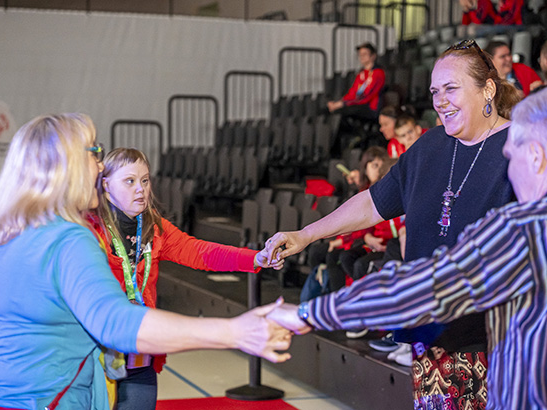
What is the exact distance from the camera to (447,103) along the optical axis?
2.44m

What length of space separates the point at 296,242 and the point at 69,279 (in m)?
1.18

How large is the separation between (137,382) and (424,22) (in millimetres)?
10978

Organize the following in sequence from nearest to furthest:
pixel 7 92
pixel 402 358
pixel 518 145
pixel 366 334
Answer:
1. pixel 518 145
2. pixel 402 358
3. pixel 366 334
4. pixel 7 92

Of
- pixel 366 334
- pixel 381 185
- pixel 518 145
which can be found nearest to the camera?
pixel 518 145

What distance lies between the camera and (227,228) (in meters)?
8.13

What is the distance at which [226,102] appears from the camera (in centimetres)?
1205

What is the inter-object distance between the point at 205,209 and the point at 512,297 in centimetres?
848

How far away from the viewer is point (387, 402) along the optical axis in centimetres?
426

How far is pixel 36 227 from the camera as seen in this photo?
1824 mm

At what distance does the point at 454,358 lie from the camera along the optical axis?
7.80 feet

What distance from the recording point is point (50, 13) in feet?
38.3

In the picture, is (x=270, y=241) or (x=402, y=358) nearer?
(x=270, y=241)

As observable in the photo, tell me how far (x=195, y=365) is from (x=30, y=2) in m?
8.16

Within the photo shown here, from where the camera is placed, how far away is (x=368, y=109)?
27.3 ft

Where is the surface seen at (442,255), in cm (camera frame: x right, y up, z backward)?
(35, -10, -168)

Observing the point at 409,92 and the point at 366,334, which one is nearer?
the point at 366,334

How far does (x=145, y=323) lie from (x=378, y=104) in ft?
22.2

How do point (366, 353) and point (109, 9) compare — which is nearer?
point (366, 353)

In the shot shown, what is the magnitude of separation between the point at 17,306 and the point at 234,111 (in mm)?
10774

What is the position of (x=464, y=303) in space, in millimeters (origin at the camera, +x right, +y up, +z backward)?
(390, -201, -1658)

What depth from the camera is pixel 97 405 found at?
6.59ft

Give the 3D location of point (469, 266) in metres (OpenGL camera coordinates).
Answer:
(0.39, -0.12, -1.63)
